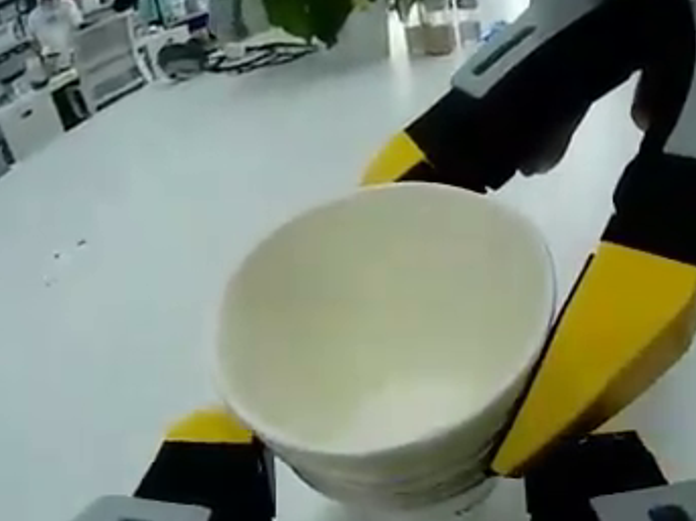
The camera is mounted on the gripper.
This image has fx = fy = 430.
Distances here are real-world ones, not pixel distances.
Find the distance between the spot at pixel 690,404 and the spot at pixel 617,339.
Answer: Estimated: 16.5 cm.
Would you say the spot at pixel 165,92 lies more than 40 cm from where the camera is?
Answer: yes
Estimate how far the spot at pixel 106,51 lies from the spot at pixel 165,92 in the physical scene.
Answer: It comes to 209.0 cm.
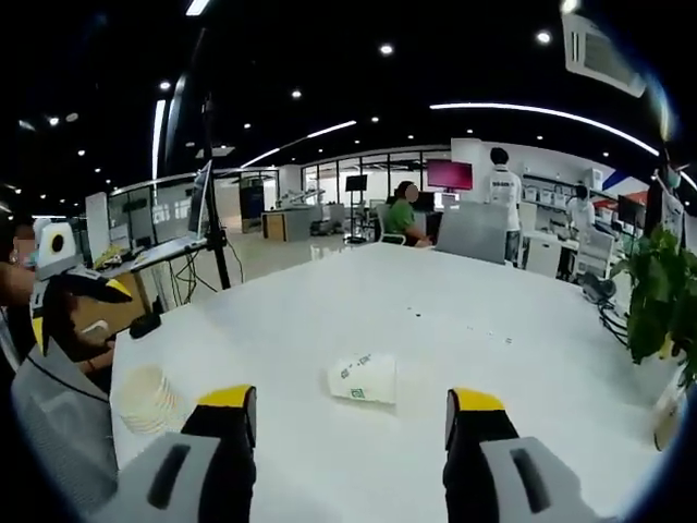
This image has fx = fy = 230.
Find the distance between the spot at pixel 274,445 and the spot at pixel 239,171.
Answer: Estimated: 612.5 cm.
Would you say the spot at pixel 313,191 lies more than 700 cm from where the camera is?
Answer: no
Estimate how far the spot at pixel 503,321 lies from the spot at pixel 489,179 in the physical scene.
Answer: It comes to 208.0 cm.
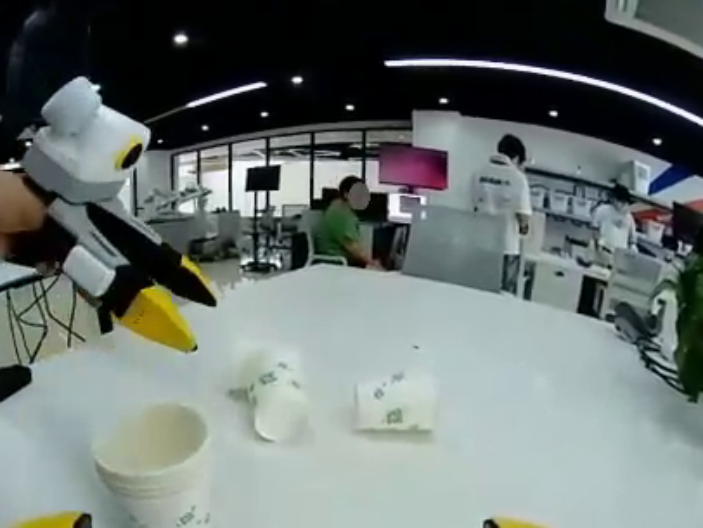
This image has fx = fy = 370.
Find the distance between the spot at pixel 416,134 and the spot at pixel 364,343.
Answer: Estimated: 502.1 cm.
Would you say the spot at pixel 364,343 lies more than 34 cm from where the camera is?
Answer: yes
Estimate how far the spot at pixel 485,409 lies from the spot at pixel 170,373 in the physical scene.
Answer: It comes to 42.4 cm.
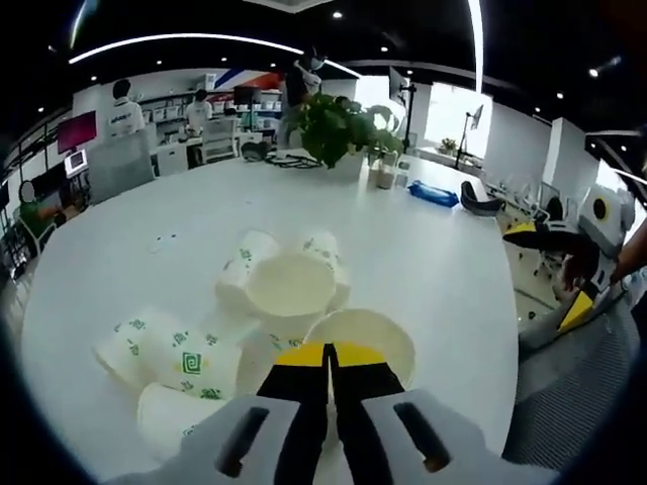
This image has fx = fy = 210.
Find the distance between the spot at pixel 409,158 and the spot at pixel 178,374.
Answer: Estimated: 180.8 cm.
Would you say the spot at pixel 421,237 lies more than 80 cm from where the camera is?
Answer: no
Estimate how far the spot at pixel 421,237 lies from the spot at pixel 218,115 in the physical scene.
Answer: It comes to 511.0 cm.
